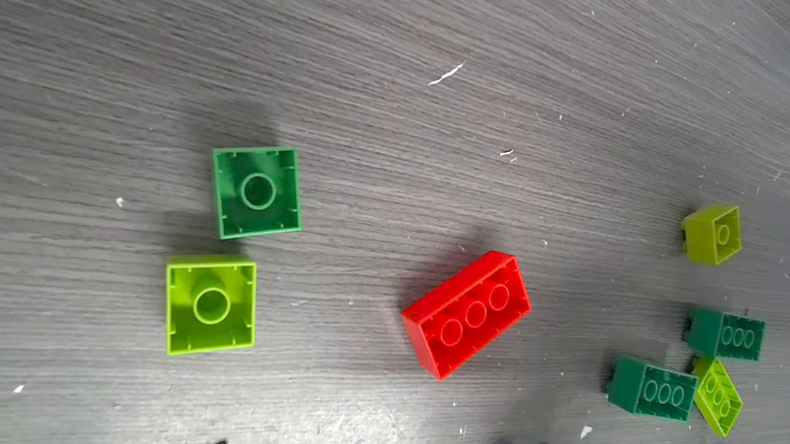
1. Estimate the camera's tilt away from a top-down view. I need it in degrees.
29
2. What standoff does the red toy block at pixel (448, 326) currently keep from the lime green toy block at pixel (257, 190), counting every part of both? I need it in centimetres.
6.8
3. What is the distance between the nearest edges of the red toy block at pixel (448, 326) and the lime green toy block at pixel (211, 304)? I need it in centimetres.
7.1
